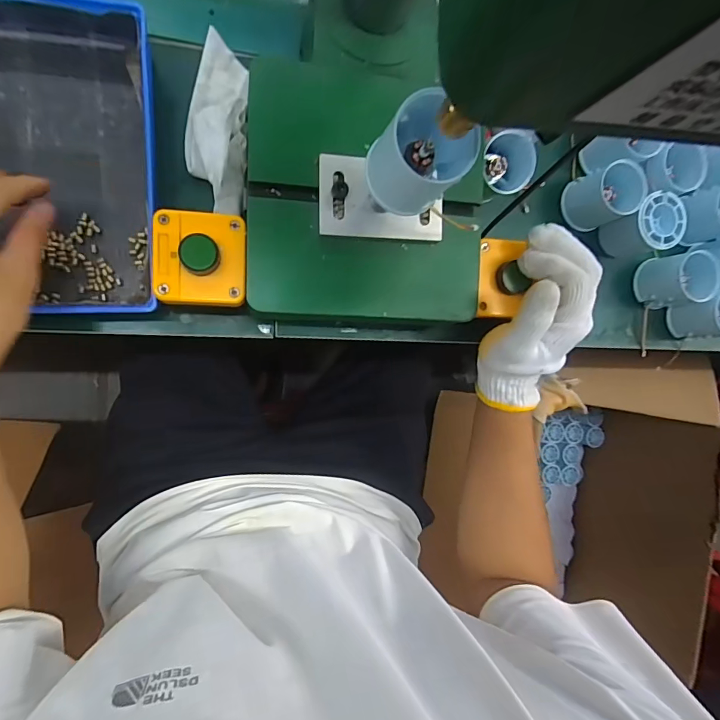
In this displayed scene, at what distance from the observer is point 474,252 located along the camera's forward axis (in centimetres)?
36.5

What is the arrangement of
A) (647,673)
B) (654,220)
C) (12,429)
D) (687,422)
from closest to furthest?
(647,673), (654,220), (12,429), (687,422)

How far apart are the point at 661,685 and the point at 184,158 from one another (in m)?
0.552

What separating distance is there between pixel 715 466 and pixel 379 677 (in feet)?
3.328

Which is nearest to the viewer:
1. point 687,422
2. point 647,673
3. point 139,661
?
point 139,661

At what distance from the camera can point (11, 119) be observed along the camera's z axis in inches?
12.78

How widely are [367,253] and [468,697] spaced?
30.4 centimetres

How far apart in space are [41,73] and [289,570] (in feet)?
1.504

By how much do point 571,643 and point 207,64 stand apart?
0.559m

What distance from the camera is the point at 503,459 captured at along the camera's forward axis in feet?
1.447

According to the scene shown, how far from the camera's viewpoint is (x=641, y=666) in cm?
32.6

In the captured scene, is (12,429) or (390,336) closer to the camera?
(390,336)

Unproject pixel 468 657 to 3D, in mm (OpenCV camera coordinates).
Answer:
(70, 193, 275)

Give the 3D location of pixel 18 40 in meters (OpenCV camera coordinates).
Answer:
(-0.274, -0.256, 0.331)

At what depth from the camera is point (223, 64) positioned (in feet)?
1.227

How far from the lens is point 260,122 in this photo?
1.058 feet

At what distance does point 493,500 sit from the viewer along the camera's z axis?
448mm

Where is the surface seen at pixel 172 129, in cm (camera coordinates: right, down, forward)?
(-16.2, -19.8, 36.0)

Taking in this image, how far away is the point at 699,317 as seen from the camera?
1.533 feet

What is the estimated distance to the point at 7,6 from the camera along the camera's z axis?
1.082 ft

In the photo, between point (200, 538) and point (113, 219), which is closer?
point (113, 219)

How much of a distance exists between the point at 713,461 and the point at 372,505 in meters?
0.871

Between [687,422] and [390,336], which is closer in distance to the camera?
[390,336]
